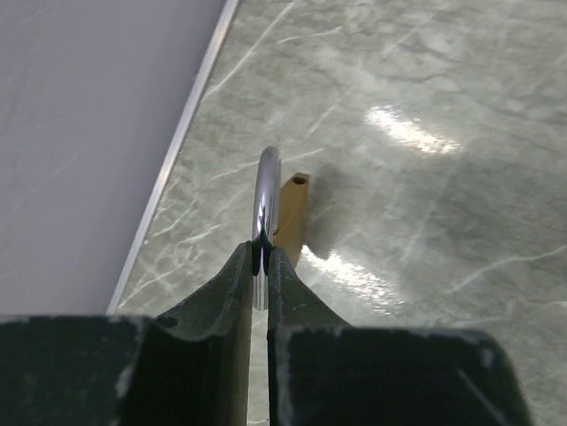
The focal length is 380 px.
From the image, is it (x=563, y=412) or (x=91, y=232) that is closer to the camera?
(x=563, y=412)

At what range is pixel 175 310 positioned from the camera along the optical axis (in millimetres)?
84

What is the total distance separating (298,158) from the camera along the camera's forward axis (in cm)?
27.2

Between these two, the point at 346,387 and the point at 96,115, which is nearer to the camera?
the point at 346,387

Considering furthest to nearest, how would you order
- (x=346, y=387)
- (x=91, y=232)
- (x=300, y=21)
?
1. (x=91, y=232)
2. (x=300, y=21)
3. (x=346, y=387)

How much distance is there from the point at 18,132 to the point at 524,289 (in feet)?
1.050

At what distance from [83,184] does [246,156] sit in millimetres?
127

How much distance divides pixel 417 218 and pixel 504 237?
0.051 meters

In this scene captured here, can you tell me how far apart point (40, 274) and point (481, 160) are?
0.331m

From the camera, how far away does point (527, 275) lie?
22.3 cm

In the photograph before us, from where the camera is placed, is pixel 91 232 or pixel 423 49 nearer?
pixel 423 49

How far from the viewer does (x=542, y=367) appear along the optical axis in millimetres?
225

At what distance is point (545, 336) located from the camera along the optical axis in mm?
223

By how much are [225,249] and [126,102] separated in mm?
135

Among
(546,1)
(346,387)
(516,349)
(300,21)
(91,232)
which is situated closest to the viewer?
(346,387)

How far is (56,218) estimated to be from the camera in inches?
11.21

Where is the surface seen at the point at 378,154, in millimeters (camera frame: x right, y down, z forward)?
(63, -39, 250)

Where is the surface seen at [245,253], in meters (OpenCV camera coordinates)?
(-0.013, 0.014, 0.131)

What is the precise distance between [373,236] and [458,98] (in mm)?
101

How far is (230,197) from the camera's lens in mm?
297

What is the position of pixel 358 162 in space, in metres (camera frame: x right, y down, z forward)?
(0.050, -0.034, 0.256)

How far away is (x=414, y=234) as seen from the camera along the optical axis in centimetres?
24.6

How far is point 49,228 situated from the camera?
0.284m
